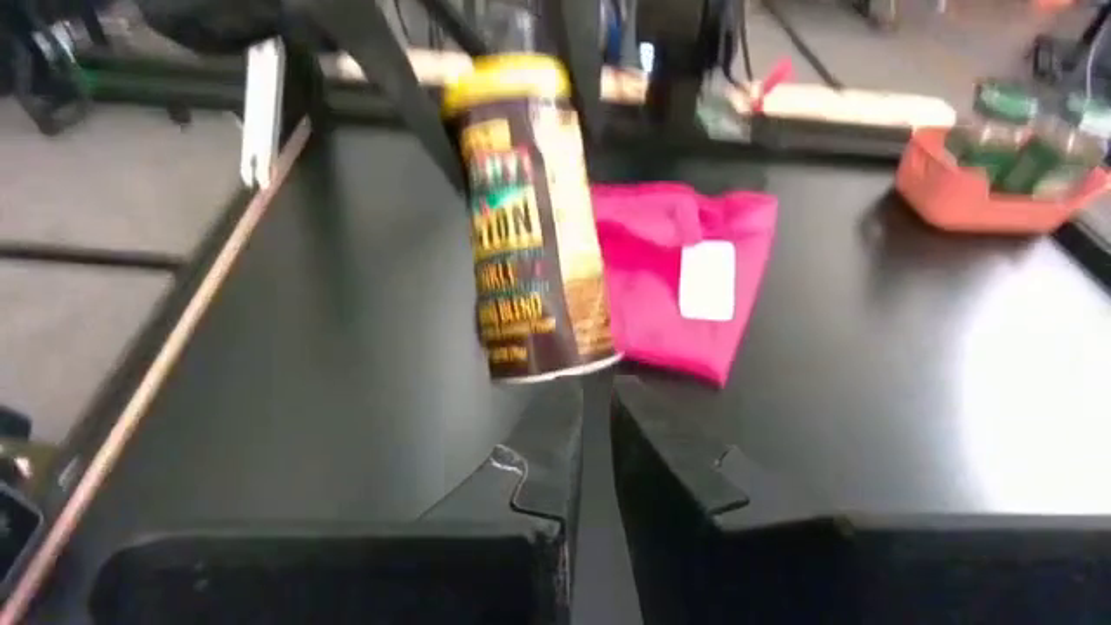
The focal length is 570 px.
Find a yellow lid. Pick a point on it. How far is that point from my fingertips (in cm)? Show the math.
Where the fingertips would meet: pixel (606, 405), depth ≈ 10.9 cm
Yellow lid: pixel (518, 75), depth ≈ 18.7 cm
Forward = object depth − fingertip depth = 18.7 − 10.9 = 7.8 cm
Right of the fingertips ≈ -2.2 cm
Down from the fingertips ≈ -9.6 cm
Straight-line distance = √(forward² + right² + down²) = √(7.8² + (-2.2)² + (-9.6)²) = 12.6 cm
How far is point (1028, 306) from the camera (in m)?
0.449
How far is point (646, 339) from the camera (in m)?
0.359
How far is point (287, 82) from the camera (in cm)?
50.6
